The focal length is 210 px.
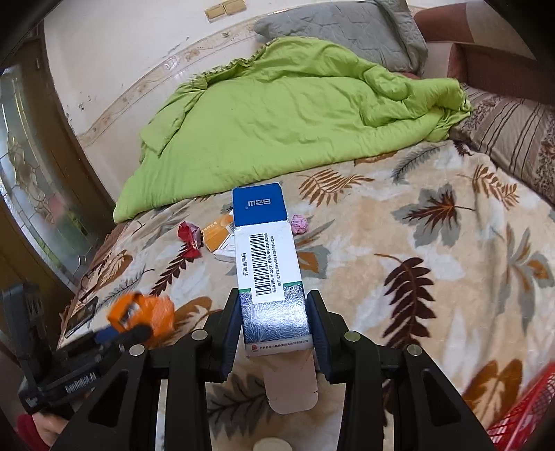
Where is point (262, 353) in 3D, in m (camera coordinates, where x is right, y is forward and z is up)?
(-0.006, 0.099, -0.059)

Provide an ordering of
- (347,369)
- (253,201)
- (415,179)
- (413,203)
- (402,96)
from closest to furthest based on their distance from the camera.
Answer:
(347,369)
(253,201)
(413,203)
(415,179)
(402,96)

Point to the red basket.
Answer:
(523, 412)

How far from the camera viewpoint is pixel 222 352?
0.238 ft

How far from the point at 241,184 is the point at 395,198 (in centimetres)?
38.5

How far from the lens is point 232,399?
0.168 m

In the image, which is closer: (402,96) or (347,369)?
(347,369)

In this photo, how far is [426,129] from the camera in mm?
402

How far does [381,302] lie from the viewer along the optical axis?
19.8 cm

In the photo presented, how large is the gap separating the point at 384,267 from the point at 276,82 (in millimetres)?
673

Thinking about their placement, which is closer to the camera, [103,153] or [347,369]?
[347,369]

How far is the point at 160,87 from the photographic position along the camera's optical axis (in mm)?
714

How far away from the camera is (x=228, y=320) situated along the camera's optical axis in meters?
0.090

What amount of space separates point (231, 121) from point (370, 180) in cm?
44.1

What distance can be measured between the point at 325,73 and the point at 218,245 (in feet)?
2.080

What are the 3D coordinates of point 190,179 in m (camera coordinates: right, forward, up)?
(-0.244, 0.578, 0.179)

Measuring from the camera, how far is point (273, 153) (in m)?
0.532

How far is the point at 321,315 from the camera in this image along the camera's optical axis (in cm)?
9.6

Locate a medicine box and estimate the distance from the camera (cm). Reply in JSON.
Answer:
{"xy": [266, 263], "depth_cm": 11.7}
